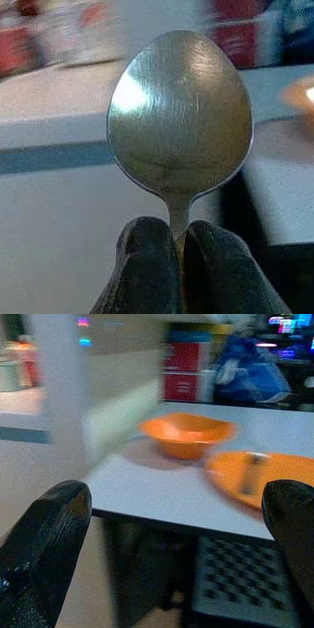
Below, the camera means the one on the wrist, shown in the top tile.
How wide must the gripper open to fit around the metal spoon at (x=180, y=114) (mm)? Looks like 43mm.
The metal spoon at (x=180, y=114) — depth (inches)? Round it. That's 5in.
